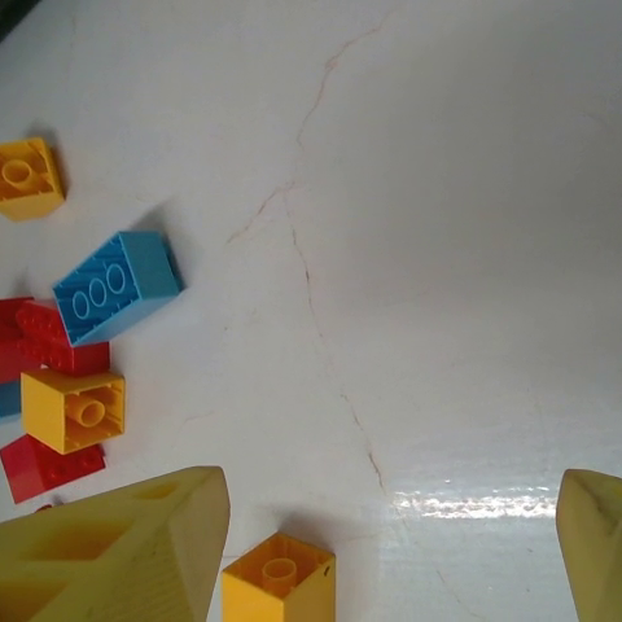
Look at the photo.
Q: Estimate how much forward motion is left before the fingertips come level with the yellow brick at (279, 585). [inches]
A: That'd be 2.0 inches.
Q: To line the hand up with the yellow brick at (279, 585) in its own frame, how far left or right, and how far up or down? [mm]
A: It's 41 millimeters left and 101 millimeters down in the gripper's frame.
